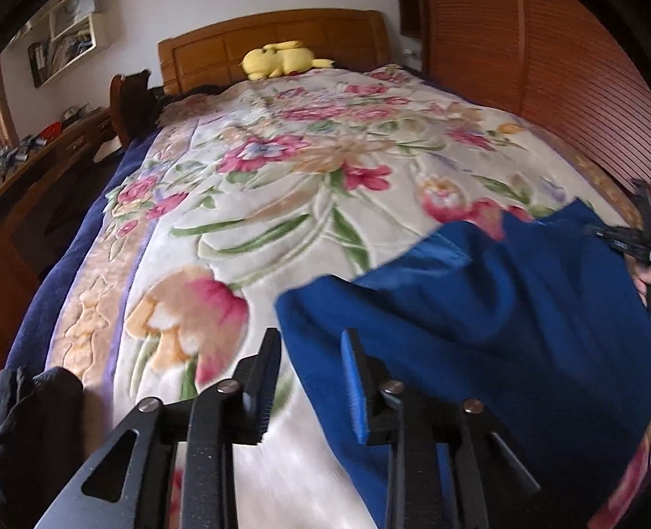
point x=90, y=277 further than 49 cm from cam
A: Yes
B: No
B
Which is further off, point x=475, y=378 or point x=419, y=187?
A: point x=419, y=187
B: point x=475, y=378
A
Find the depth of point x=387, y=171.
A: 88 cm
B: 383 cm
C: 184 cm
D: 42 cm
D
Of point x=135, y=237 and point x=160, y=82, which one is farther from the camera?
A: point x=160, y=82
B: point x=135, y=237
A
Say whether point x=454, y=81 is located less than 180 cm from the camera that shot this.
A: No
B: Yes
B
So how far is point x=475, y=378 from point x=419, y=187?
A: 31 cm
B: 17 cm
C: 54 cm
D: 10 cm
A
